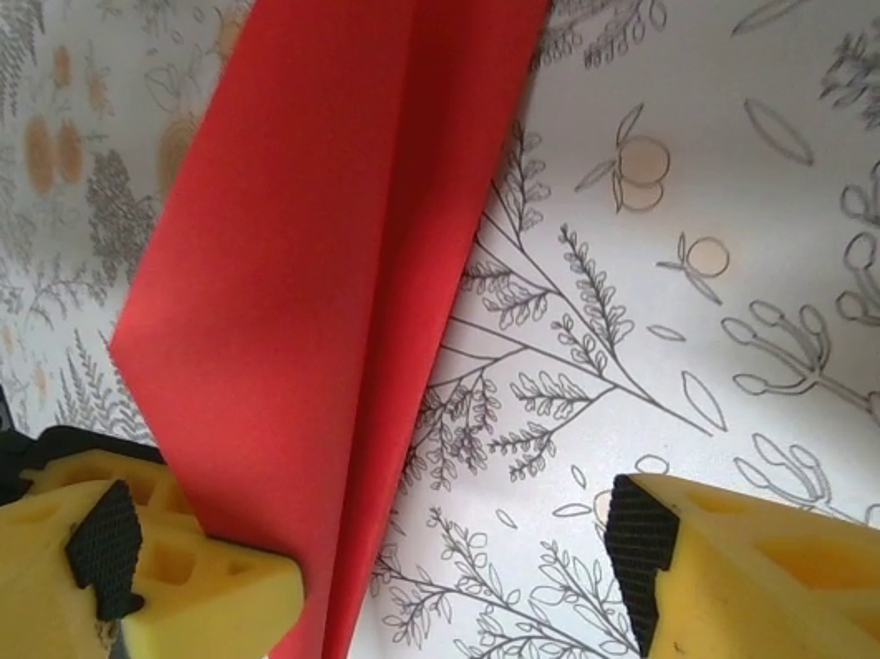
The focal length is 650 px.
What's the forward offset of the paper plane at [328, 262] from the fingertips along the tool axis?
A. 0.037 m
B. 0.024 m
A.

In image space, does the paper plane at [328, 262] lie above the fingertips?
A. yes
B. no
A.

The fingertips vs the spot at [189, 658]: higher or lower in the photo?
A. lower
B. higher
B.

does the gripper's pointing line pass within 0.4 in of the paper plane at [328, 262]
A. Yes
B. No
B.

